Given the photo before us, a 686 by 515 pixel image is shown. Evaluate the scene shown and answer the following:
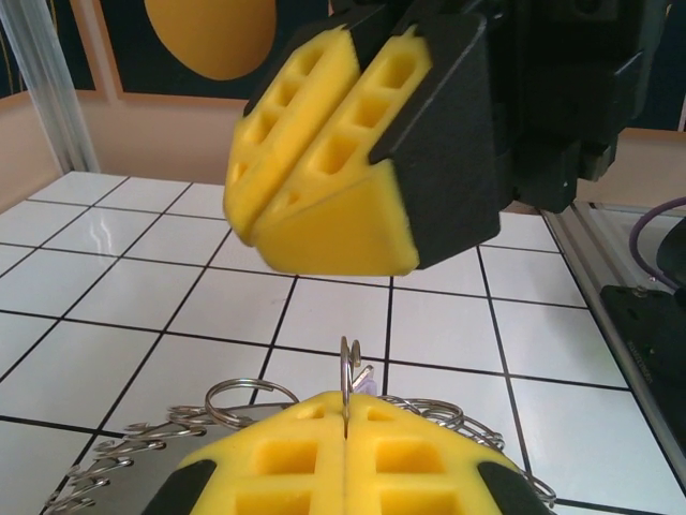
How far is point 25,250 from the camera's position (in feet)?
1.549

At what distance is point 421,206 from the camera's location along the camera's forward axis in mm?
98

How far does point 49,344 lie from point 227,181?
340 mm

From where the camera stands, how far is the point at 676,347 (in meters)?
0.335

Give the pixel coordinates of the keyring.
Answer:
[345,387]

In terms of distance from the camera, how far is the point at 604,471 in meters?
0.286

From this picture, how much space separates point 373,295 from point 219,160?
0.375 metres

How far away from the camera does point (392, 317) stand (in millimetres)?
405

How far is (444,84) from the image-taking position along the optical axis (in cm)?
8.8

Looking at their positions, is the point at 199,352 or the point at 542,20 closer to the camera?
the point at 542,20

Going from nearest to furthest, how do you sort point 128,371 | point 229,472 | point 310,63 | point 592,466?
point 229,472 → point 310,63 → point 592,466 → point 128,371

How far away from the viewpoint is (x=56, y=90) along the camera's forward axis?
617mm

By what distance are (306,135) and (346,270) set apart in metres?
0.040

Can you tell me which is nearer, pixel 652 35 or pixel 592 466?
pixel 652 35

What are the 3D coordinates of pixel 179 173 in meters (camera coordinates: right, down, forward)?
(-0.261, -0.140, 0.684)

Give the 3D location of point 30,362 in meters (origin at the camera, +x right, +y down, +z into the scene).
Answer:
(-0.256, 0.084, 0.346)

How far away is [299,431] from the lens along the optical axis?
0.241 feet

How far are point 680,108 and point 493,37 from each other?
592mm
